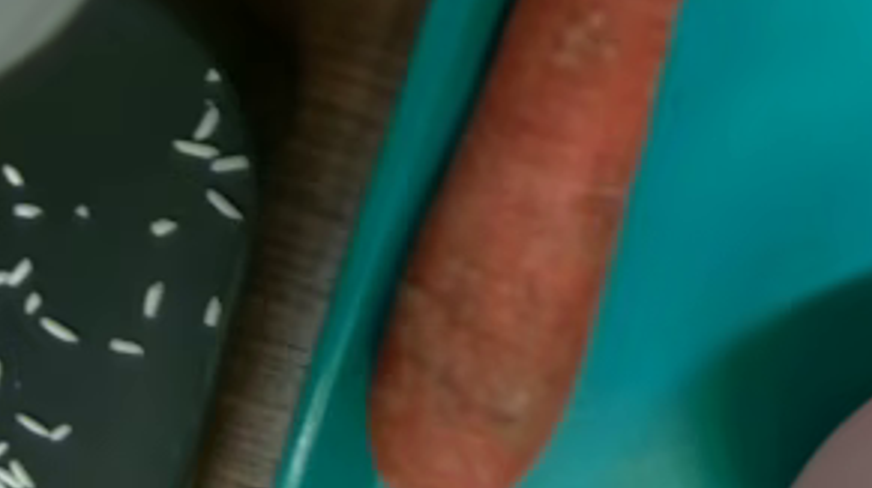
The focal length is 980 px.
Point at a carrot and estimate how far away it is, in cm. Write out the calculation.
Position in the image: (498, 297)
Edges: (499, 52), (651, 99)
Span in pixels = √((651 − 499)² + (99 − 52)²) = 159 px
Physical span ≈ 2.0 cm
Depth = focal length × physical span ÷ span in pixels = 980 × 2.0 ÷ 159 = 12.3 cm
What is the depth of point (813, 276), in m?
0.146
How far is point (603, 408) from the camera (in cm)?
16.0
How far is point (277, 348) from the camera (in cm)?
17.2
